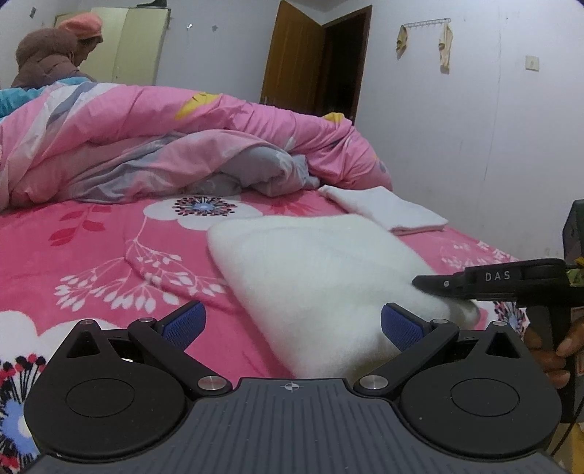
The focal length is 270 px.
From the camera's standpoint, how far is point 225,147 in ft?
1.937

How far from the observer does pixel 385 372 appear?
0.068m

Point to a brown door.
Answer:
(296, 62)

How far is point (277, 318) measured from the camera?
0.624 ft

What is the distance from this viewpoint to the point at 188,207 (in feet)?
1.824

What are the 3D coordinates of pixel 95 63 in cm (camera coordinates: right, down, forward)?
(-154.8, -139.7, 137.2)

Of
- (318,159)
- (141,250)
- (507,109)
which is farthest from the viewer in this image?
(507,109)

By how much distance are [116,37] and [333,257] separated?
2.463 m

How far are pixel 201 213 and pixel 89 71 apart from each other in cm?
207.6

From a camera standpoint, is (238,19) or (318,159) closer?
(318,159)

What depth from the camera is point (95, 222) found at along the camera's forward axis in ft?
1.334

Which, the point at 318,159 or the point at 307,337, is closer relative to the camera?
the point at 307,337

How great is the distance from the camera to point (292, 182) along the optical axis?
0.681m

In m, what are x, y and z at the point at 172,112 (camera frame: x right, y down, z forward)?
(-0.285, -0.306, 0.553)

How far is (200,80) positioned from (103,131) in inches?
87.51

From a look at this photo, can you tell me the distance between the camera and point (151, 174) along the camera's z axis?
53.4 cm

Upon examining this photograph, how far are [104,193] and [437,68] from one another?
1883 mm

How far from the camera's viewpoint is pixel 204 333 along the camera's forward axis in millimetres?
222
